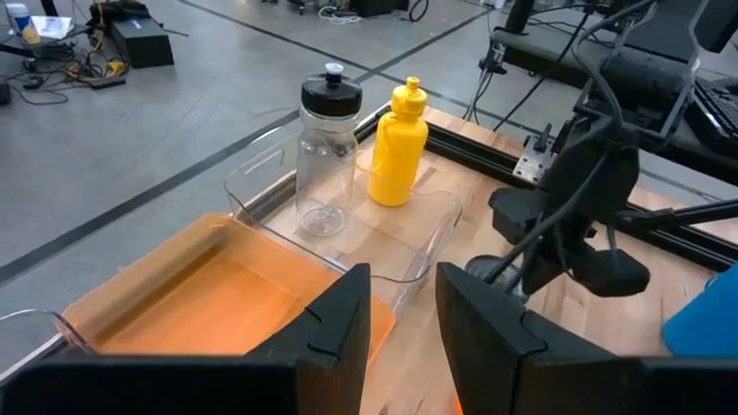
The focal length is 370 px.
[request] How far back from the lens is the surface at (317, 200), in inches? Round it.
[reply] 19 inches, roughly.
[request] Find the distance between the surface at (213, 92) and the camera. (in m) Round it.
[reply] Depth: 2.57 meters.
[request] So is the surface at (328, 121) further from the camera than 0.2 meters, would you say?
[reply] yes
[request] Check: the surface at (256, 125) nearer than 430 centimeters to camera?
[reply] yes
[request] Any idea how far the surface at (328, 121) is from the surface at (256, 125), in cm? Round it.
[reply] Roughly 209 centimeters in a straight line.
